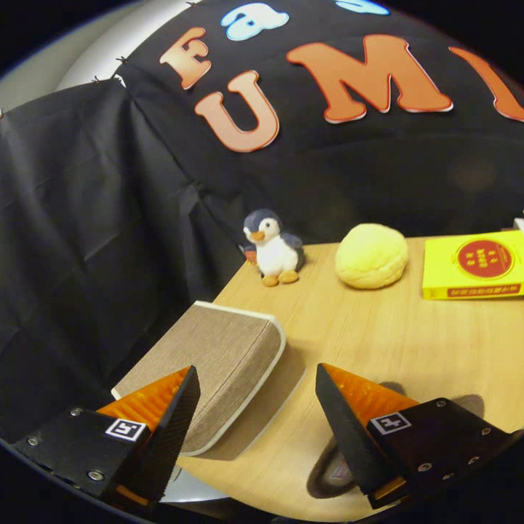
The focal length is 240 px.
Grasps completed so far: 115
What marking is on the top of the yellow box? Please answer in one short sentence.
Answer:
It has a red circle with yellow writing inside it.
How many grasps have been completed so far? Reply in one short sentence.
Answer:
115 grasps have been completed so far.
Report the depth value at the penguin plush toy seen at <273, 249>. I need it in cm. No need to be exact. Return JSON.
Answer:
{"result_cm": 64}
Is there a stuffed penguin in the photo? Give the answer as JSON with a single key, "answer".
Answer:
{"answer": "yes"}
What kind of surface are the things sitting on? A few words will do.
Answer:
A light wooden tabletop
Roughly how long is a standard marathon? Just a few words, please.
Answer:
About 42.2 kilometres
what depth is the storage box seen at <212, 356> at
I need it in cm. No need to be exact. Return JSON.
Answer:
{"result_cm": 31}
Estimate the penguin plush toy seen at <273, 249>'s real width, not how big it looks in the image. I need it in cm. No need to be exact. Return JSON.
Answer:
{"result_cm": 12}
